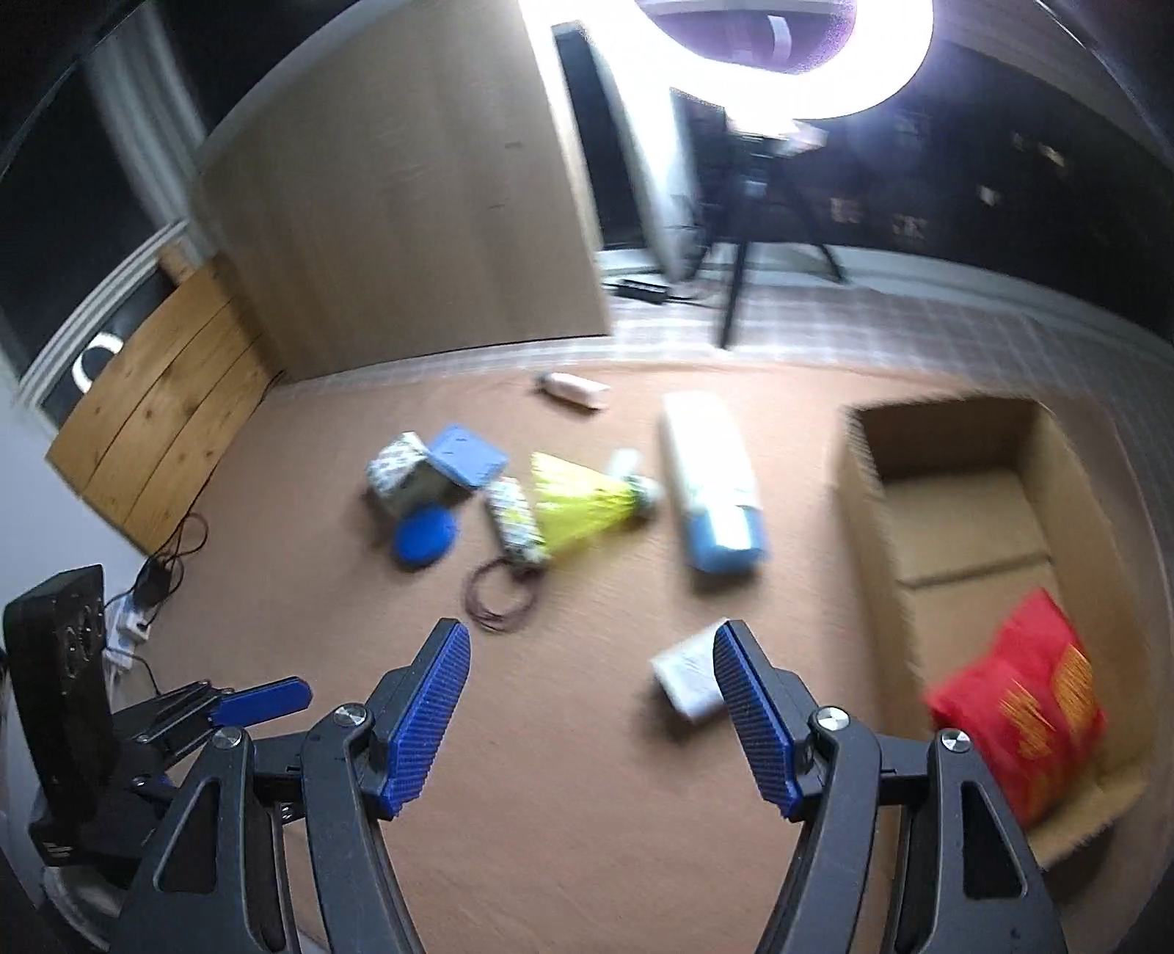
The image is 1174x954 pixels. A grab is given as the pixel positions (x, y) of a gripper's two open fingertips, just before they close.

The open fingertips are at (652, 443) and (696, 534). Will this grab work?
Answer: No

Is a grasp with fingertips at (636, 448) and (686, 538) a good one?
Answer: No

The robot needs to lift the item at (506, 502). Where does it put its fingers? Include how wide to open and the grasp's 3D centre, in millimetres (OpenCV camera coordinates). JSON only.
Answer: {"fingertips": [[525, 481], [577, 562]], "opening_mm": 76, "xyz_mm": [-25, 6, 280]}

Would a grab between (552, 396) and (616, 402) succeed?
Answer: No

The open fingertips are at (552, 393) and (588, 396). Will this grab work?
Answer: No

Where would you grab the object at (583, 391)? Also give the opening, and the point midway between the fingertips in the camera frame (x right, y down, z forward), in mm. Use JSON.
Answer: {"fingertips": [[532, 386], [616, 401]], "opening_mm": 88, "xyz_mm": [-15, -99, 379]}

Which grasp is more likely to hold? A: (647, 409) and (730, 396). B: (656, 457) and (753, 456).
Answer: B

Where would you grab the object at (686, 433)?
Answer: [[660, 484], [756, 466]]

